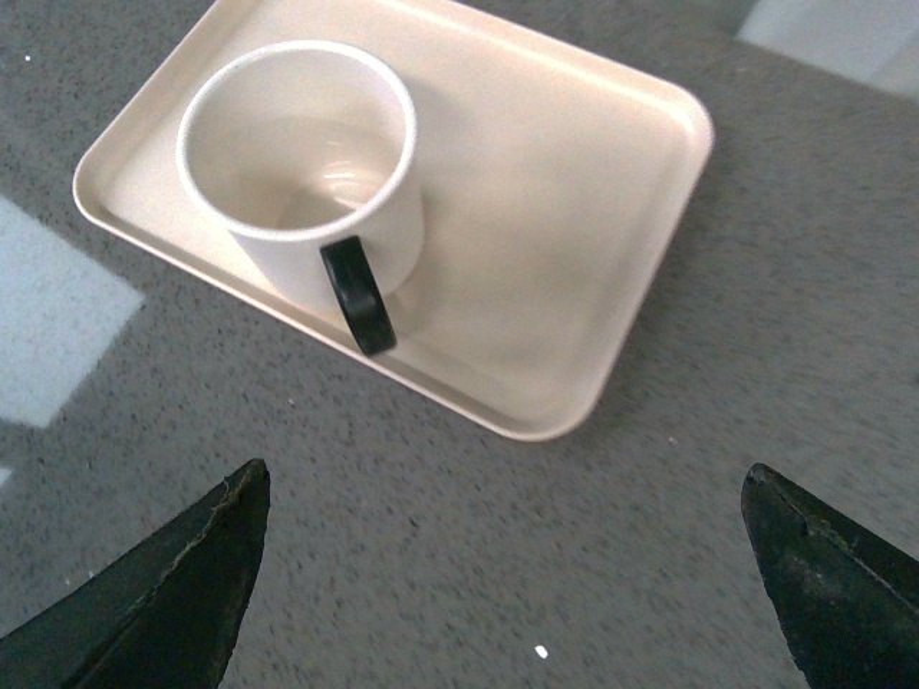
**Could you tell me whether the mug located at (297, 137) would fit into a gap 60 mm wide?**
no

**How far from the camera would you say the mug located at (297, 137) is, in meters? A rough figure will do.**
Close to 0.27 m.

